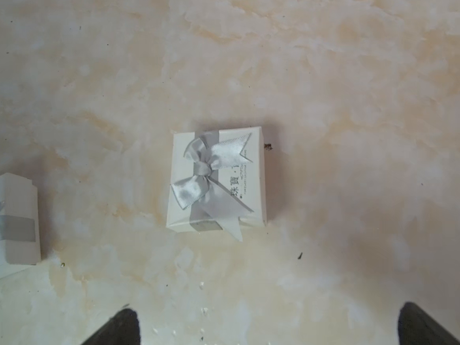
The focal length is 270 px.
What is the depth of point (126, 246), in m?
0.236
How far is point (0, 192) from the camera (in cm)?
22.0
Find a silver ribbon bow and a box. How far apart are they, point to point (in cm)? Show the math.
Silver ribbon bow: at (200, 188), depth ~ 21.1 cm
Box: at (242, 179), depth ~ 21.2 cm
Difference across the image ~ 3.4 cm
Depth difference = 21.2 - 21.1 = 0.1 cm
Total distance = sqrt(difference across the image**2 + depth difference**2) = sqrt(3.4**2 + 0.1**2) = 3.4 cm
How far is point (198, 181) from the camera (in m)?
0.213
